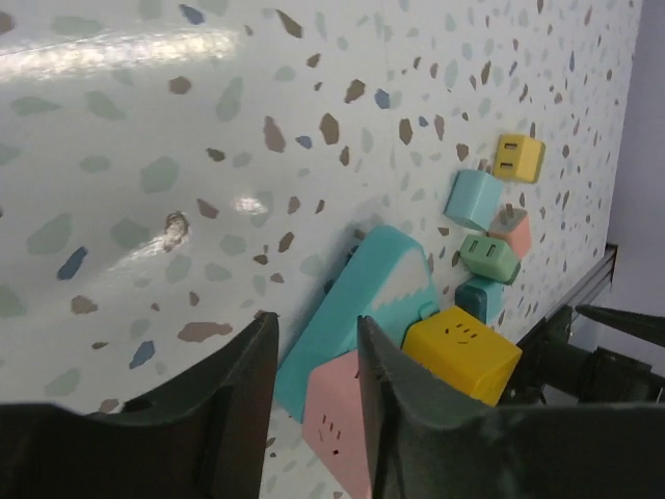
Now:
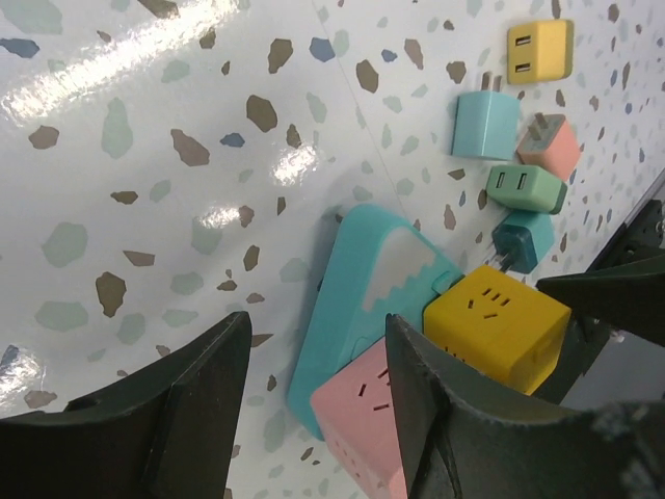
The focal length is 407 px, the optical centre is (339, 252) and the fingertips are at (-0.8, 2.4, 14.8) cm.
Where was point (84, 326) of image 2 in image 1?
[144, 252]
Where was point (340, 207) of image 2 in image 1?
[360, 224]
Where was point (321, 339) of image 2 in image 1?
[326, 327]
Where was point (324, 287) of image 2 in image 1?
[337, 285]
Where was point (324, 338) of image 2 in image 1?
[329, 326]
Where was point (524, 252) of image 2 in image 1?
[479, 310]
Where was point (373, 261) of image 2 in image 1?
[389, 270]
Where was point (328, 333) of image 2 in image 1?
[334, 322]
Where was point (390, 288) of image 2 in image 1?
[392, 298]
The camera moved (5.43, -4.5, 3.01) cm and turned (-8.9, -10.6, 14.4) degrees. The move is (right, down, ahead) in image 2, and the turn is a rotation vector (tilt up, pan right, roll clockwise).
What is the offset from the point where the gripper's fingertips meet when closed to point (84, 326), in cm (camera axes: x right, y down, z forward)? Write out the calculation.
Match in image 1: (144, 252)
Lens distortion: small
Corrected for the turn = (144, 252) rotated by (8.9, 10.6, -14.4) degrees = (227, 228)
Shift in x = 227 − 84 = 143 px
Pixels from centre = 227 − 339 = -112 px
Depth = (focal length × move right − pixels from centre × move ahead) / shift = (407 × 5.43 − (-112) × 3.01) / 143 = (2210.01 − (-337.12)) / 143 = 2547.13 / 143 = 17.8 cm
Right of the camera ≈ -11.3 cm
Down from the camera ≈ 3.3 cm
Offset = (right, down, depth) − fingertips = (-11.3, 3.3, 17.8) − (-0.8, 2.4, 14.8) = (-10.5, 0.9, 3.0) cm
If I closed now, would that point be between the fingertips? no
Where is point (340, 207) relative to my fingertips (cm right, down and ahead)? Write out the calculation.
Match in image 1: (360, 224)
Lens distortion: small
Corrected for the turn = (360, 224) rotated by (8.9, 10.6, -14.4) degrees = (422, 144)
Shift in x = 422 − 340 = 82 px
Pixels from centre = 422 − 339 = 83 px
Depth = (focal length × move right − pixels from centre × move ahead) / shift = (407 × 5.43 − 83 × 3.01) / 82 = (2210.01 − 249.83) / 82 = 1960.18 / 82 = 23.9 cm
Right of the camera = (x − centre x) × depth / focal length = (340 − 339) × 23.9 / 407 = 0.1 cm
Down from the camera = (y − centre y) × depth / focal length = (207 − 252) × 23.9 / 407 = -2.6 cm
Offset = (right, down, depth) − fingertips = (0.1, -2.6, 23.9) − (-0.8, 2.4, 14.8) = (0.9, -5.0, 9.1) cm
If I closed now, would that point be between the fingertips? no
